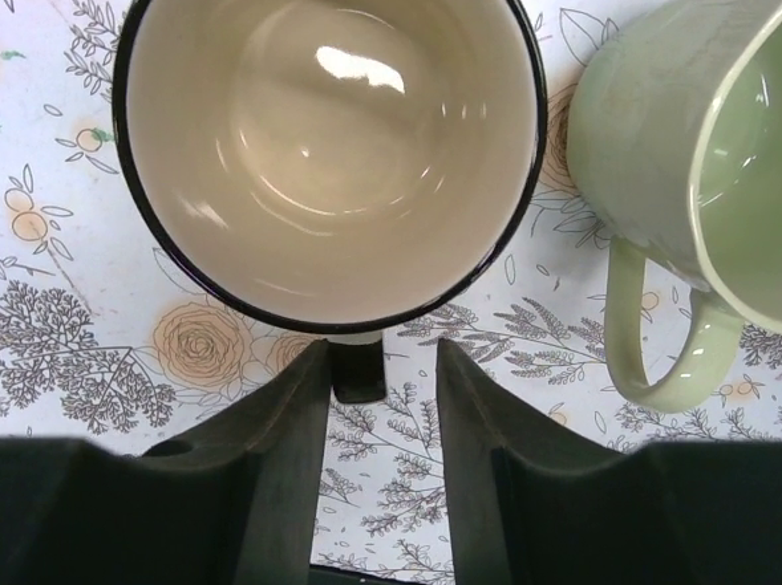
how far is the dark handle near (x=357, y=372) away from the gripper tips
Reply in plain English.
Distance is 9 millimetres.
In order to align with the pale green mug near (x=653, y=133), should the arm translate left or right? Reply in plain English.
Right.
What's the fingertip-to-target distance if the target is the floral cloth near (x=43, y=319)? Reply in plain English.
150 millimetres.
